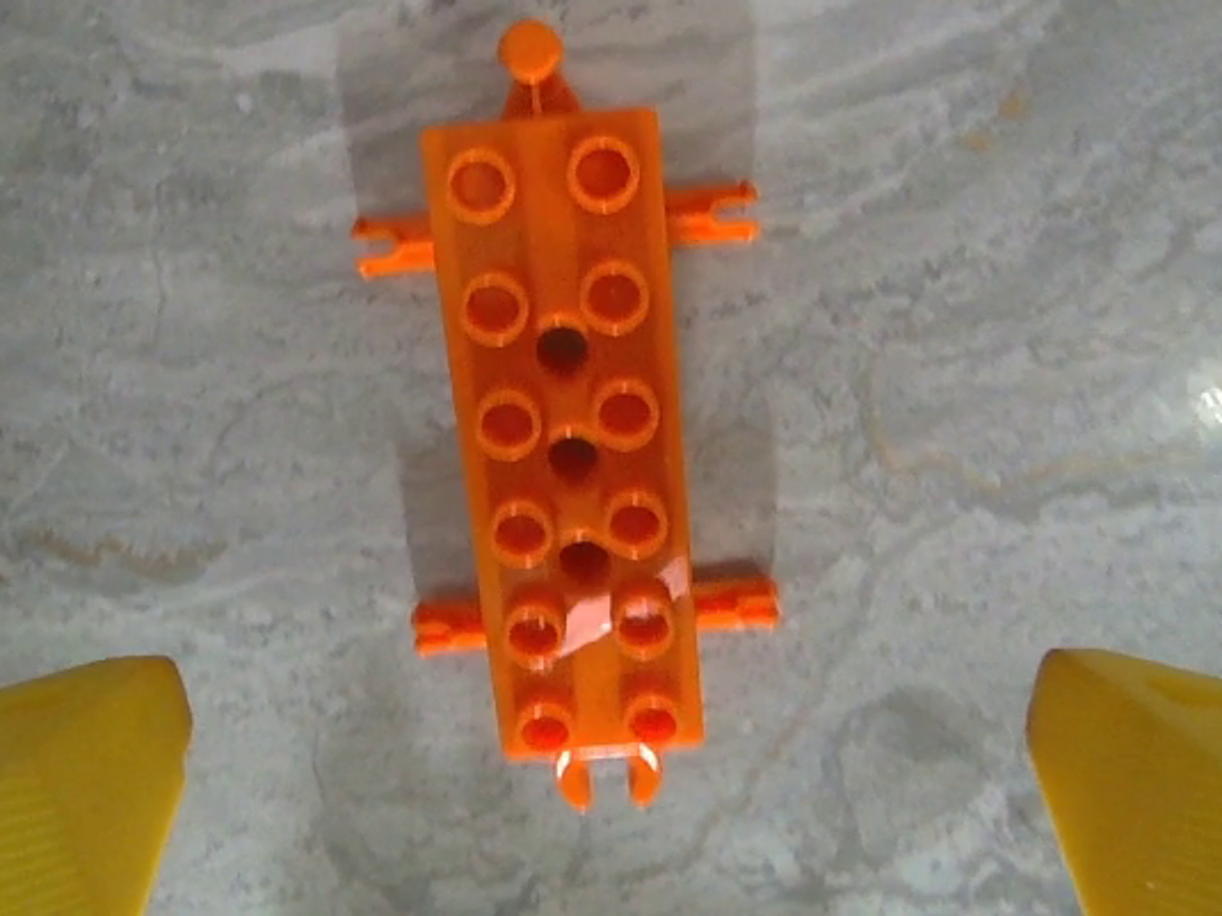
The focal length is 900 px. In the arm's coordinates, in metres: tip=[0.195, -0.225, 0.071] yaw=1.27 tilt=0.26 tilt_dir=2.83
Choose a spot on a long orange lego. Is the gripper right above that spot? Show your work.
Long orange lego: pixel (569, 437)
Going straight down, the gripper lands at: (603, 559)
Error right in the picture ~ -0.004 m
Error up in the picture ~ 0.017 m
Picture right, in the arm's axes = (cos(yaw), sin(yaw)) = (cos(1.27), sin(1.27)) = (0.296, 0.955)
Picture up, in the arm's axes = (-sin(yaw), cos(yaw)) = (-0.955, 0.296)
Move = error right * picture right + error up * picture up = -0.004 * (0.296, 0.955) + 0.017 * (-0.955, 0.296) = (-0.017, 0.001) m
Goal = tip + move = (0.195, -0.225) + (-0.017, 0.001) = (0.178, -0.224) m
Distance to move = sqrt((-0.017)**2 + 0.001**2) = 0.017 m
Lined up (within 0.02 m)? 0.017 < 0.02, so yes
